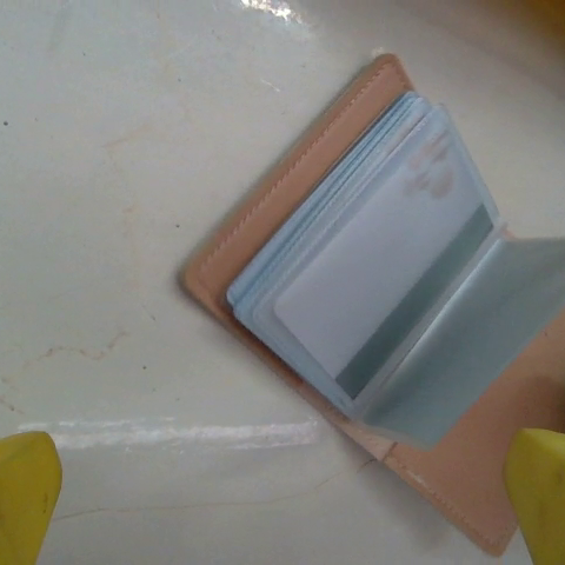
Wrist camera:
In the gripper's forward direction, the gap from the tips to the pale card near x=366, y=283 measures 7 cm.
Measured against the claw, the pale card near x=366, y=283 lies right.
